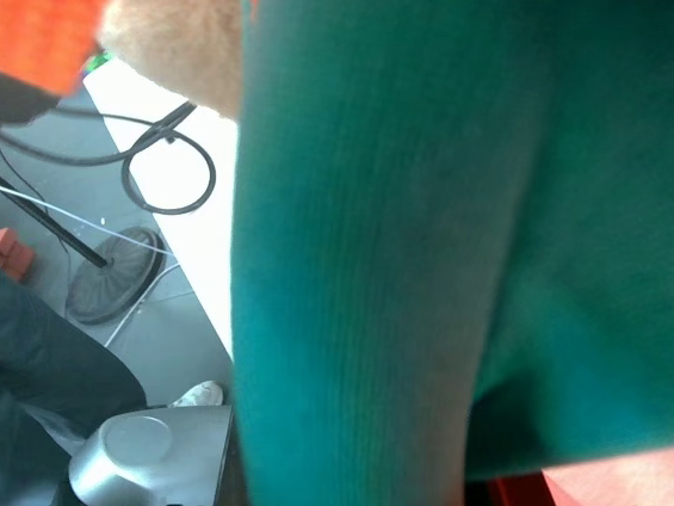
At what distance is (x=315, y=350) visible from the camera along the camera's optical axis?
50mm

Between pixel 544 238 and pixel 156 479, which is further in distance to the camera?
pixel 156 479

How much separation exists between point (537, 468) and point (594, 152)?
4.1 cm

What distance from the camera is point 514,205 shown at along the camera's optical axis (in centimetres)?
5.3

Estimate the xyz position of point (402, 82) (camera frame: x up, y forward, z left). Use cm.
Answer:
(1.7, 4.6, -0.6)

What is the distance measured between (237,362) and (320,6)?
4.0cm

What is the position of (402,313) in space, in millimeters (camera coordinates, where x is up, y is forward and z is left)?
(-6, 50, -7)

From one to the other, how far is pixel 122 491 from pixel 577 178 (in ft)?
1.360

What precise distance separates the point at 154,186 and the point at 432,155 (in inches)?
17.10

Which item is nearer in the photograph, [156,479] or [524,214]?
[524,214]

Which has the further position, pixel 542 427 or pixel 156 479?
pixel 156 479

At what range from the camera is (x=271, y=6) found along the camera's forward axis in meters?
0.047

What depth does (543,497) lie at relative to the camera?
64mm

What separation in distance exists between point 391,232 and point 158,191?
0.424 meters

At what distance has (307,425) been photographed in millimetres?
52

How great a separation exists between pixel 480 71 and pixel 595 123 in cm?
1.5

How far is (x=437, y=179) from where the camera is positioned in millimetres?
49

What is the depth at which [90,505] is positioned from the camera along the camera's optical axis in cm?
36.5

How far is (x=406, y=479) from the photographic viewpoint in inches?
2.08

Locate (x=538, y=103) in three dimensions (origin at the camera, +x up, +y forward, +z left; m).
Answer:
(0.016, 0.050, -0.021)

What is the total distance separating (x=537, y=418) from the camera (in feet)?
0.199
